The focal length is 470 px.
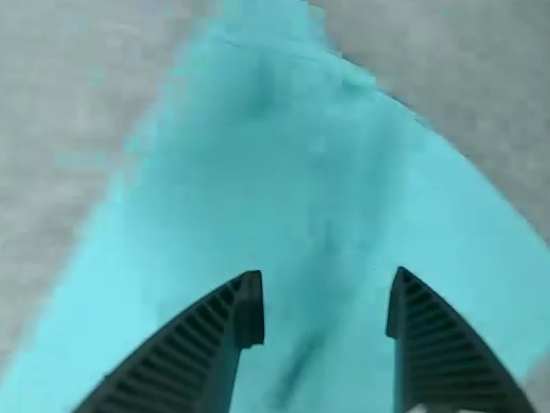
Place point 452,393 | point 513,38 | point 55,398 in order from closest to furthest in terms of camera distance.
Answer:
point 452,393
point 513,38
point 55,398

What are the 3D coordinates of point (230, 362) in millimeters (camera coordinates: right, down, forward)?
(-10, 36, 112)

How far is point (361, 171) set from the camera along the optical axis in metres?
0.218

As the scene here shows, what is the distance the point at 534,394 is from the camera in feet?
0.646

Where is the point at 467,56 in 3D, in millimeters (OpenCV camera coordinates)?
(88, -68, 214)

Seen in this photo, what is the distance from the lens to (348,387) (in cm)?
21.2

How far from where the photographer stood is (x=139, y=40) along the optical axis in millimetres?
247

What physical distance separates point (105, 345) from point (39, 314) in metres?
0.039

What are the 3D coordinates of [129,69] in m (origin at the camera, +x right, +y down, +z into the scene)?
(-0.074, -0.070, 0.246)

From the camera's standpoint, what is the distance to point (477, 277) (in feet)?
0.671

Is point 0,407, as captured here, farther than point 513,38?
Yes

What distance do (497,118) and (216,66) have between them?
0.133 meters

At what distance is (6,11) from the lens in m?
0.264

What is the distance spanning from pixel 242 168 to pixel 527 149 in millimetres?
128

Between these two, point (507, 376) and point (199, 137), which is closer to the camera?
point (507, 376)

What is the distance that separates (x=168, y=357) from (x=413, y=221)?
0.472ft

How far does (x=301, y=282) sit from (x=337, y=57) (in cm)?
10.6

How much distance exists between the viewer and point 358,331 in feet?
0.698

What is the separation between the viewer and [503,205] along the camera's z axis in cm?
20.5

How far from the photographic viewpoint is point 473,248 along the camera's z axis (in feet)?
0.675

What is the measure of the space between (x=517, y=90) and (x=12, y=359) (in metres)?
0.275

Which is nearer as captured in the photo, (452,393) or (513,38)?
(452,393)

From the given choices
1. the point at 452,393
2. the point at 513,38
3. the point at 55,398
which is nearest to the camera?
the point at 452,393
